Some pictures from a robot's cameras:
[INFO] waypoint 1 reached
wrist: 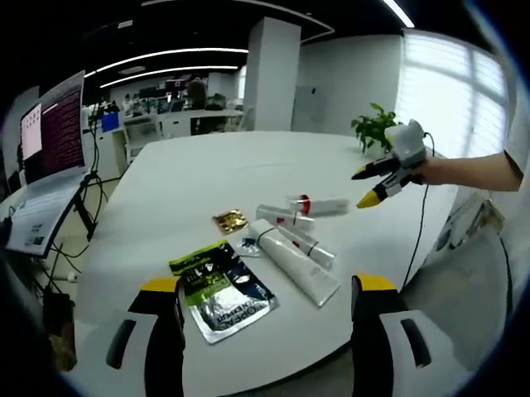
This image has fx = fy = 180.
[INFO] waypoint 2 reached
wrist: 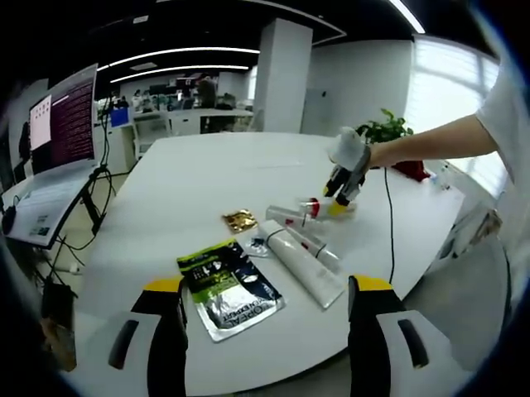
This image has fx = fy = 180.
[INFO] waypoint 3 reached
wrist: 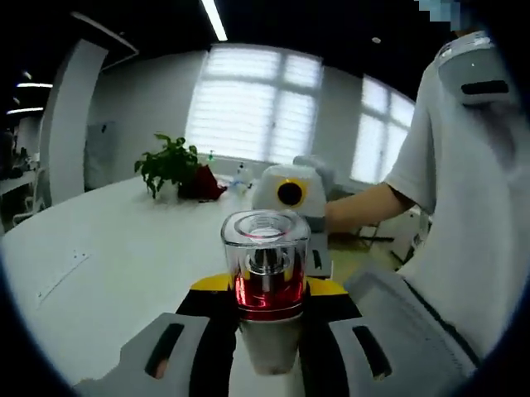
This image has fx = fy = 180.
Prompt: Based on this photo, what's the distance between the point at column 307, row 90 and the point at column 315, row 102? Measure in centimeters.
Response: 21

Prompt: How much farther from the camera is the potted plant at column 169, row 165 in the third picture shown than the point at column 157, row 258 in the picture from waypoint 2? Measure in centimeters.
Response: 50

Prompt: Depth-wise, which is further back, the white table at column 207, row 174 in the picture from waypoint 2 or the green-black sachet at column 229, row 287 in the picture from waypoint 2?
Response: white table

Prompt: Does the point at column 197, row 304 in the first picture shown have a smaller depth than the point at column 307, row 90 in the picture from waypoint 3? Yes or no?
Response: yes

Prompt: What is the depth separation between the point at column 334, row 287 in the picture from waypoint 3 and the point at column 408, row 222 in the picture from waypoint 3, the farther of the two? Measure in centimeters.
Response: 195

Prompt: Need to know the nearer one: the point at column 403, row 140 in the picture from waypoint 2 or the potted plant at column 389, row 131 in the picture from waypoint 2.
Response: point at column 403, row 140 in the picture from waypoint 2

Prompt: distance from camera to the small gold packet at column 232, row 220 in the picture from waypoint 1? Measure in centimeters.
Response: 37

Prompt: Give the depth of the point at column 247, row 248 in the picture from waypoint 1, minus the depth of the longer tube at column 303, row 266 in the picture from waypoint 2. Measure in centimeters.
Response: 4

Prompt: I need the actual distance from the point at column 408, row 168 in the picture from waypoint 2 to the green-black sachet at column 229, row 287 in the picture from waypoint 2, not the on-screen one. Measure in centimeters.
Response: 118

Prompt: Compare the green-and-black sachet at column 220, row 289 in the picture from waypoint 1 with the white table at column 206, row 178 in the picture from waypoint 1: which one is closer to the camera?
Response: green-and-black sachet

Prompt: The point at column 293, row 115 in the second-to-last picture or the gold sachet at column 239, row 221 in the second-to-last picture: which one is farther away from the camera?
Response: point at column 293, row 115 in the second-to-last picture

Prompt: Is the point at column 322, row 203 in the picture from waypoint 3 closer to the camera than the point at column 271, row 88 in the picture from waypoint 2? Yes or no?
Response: yes

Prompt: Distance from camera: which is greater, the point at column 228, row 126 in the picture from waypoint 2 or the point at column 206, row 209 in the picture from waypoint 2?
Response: point at column 228, row 126 in the picture from waypoint 2

